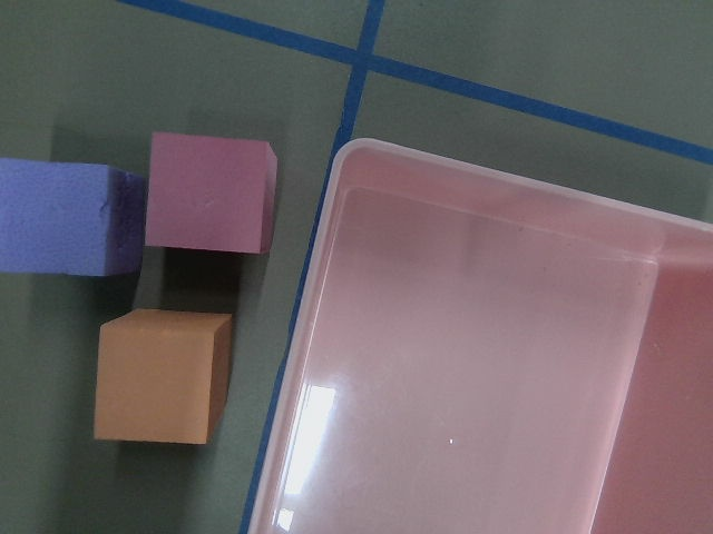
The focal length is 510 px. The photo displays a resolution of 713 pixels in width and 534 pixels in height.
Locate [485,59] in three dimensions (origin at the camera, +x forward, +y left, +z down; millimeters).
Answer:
(339, -85, -136)

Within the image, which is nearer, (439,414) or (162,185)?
(162,185)

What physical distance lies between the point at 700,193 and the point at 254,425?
0.35 m

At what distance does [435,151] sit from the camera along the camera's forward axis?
0.34 meters

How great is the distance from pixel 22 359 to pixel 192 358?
13.5 centimetres

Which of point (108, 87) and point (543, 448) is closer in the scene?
point (108, 87)

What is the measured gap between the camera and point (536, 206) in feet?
0.93

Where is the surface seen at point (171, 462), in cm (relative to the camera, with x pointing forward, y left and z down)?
(34.0, 12.3, 13.1)

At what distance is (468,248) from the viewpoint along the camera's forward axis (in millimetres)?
345

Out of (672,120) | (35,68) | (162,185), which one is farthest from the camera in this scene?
(672,120)

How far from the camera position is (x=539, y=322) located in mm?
352

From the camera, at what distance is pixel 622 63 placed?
1.136 feet

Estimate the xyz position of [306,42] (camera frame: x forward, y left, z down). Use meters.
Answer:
(0.329, 0.032, -0.143)

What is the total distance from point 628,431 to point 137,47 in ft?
1.34

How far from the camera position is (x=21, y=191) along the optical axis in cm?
26.4

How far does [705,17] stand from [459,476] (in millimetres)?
358

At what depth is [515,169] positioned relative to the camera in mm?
346

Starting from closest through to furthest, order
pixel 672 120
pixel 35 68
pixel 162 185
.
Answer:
pixel 162 185
pixel 35 68
pixel 672 120

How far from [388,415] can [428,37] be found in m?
0.25

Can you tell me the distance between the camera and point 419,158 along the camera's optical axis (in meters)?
0.24

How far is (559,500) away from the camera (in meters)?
0.36

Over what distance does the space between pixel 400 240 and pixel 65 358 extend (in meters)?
0.23

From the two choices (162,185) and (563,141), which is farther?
(563,141)
